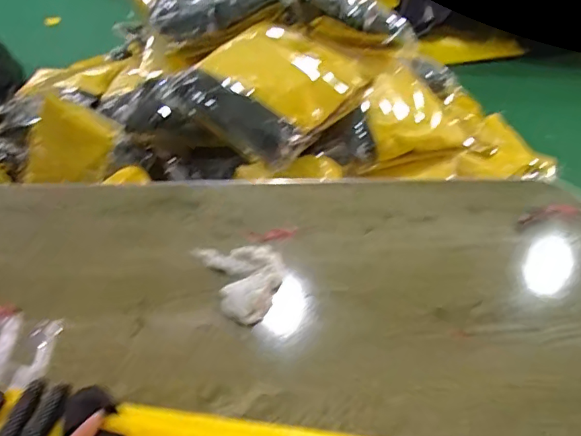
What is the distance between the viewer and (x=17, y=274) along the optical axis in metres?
0.607

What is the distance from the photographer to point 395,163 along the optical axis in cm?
87.4

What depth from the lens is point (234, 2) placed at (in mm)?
882

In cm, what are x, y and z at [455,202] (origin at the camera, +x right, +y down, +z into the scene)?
(22.6, -2.1, 66.9)

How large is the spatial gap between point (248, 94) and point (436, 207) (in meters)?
0.329

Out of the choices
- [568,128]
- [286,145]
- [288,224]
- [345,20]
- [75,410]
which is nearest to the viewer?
[75,410]

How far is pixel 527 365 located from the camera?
47.8cm

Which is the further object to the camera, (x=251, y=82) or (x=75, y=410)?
(x=251, y=82)

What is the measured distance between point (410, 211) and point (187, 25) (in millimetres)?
523

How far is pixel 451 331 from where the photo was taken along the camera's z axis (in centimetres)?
51.7

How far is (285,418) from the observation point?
455 mm

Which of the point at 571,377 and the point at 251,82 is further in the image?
the point at 251,82

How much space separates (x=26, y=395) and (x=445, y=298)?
0.446 m

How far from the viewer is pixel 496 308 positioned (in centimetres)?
53.6

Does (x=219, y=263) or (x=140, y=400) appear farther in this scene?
(x=219, y=263)

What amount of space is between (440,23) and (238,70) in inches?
60.70

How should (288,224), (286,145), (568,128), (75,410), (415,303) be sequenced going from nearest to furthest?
(75,410) < (415,303) < (288,224) < (286,145) < (568,128)

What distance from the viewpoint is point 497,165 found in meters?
1.247

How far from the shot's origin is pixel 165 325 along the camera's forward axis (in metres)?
0.534

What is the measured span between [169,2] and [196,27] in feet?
0.215

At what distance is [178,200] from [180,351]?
244 millimetres

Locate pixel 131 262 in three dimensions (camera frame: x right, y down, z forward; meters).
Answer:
(-0.204, 0.057, 0.627)

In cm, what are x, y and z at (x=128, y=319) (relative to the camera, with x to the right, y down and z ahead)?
(-18.0, 11.2, 54.3)
